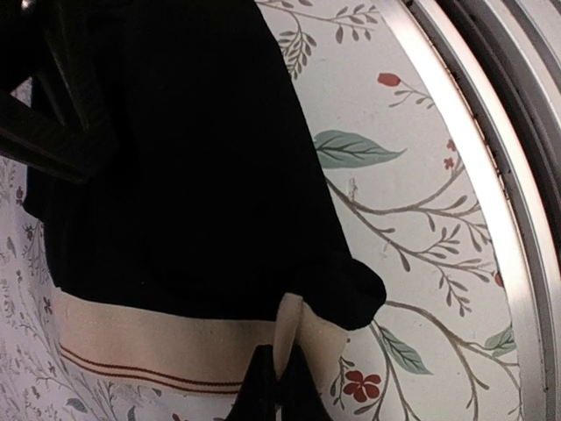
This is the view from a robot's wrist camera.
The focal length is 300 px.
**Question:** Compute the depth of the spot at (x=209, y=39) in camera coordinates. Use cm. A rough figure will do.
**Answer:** The depth is 12 centimetres.

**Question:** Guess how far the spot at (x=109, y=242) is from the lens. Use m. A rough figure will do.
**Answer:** I'd say 0.12 metres.

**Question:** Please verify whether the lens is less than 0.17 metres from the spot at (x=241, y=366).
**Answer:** yep

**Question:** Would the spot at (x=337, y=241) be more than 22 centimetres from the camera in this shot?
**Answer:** nope

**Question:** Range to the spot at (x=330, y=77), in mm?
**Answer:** Depth: 109 millimetres.

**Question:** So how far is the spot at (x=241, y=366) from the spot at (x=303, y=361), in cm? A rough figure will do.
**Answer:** Roughly 4 centimetres.

